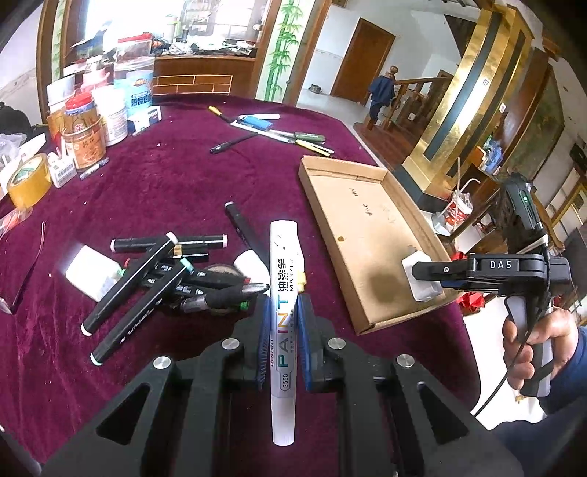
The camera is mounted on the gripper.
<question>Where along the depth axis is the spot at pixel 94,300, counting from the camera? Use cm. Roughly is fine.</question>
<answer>18 cm</answer>
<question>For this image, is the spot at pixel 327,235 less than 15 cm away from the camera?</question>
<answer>no</answer>
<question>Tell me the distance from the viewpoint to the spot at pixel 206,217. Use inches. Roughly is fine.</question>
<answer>11 in</answer>
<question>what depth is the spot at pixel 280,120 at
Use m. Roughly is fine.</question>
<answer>0.57 m</answer>
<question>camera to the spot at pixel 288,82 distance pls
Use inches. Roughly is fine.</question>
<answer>46 in</answer>
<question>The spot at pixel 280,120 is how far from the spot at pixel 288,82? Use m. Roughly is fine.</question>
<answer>0.89 m</answer>
